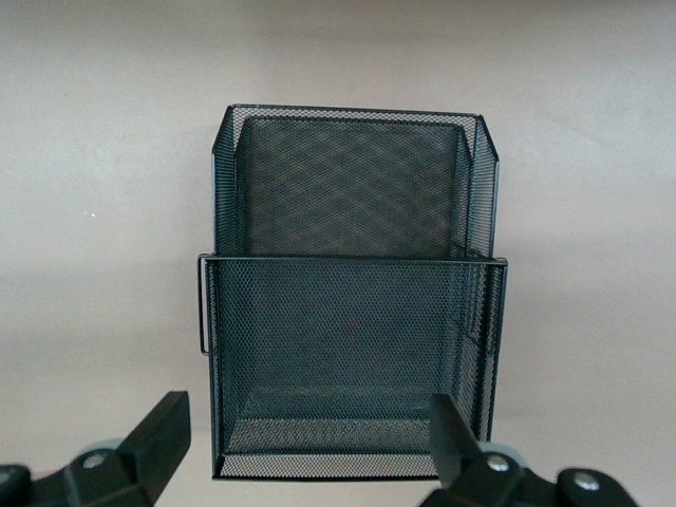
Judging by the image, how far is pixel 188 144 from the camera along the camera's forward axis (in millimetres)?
457

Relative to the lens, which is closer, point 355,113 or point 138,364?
point 355,113

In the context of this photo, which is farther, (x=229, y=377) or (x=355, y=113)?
(x=355, y=113)

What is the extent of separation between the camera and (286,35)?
17.44 inches

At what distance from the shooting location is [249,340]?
1.546ft

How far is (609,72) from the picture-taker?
1.510 ft

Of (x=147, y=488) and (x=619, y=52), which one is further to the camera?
(x=619, y=52)

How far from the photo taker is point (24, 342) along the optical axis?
48.5 cm

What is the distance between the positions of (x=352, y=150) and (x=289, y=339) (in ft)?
0.76

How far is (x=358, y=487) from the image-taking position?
52.9 centimetres

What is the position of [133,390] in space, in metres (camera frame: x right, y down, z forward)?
(-0.255, 0.166, 0.499)

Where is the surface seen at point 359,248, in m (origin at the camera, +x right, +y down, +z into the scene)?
(0.022, -0.008, 0.481)

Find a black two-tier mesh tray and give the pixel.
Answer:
(350,316)

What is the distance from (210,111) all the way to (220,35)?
81 millimetres

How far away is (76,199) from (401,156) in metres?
0.37

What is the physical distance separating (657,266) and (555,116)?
0.746ft

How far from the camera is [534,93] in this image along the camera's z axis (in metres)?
0.46

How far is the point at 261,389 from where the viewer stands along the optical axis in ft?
1.61
